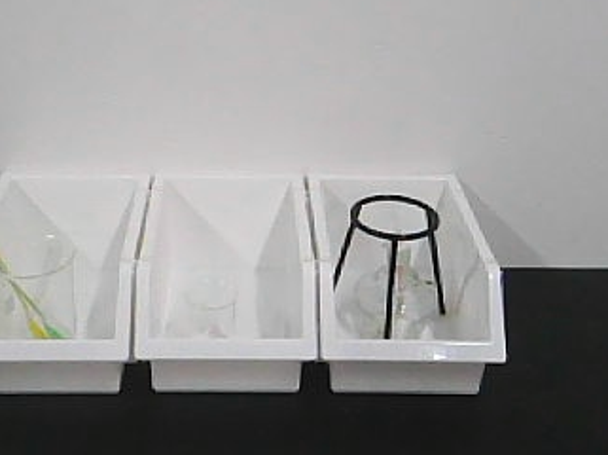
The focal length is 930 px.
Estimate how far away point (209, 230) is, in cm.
98.1
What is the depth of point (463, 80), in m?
0.92
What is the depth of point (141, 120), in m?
0.95
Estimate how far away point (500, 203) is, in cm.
97.9
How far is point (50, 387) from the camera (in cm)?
81.5
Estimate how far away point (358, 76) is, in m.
0.92
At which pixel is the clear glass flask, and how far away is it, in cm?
(415, 292), 90.0 cm
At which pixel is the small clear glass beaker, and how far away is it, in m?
(213, 302), 0.931 m
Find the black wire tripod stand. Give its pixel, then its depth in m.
(423, 234), 0.970 m
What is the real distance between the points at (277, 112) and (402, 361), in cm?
28.8
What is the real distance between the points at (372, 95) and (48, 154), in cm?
33.5
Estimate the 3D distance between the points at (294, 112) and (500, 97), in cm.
20.7
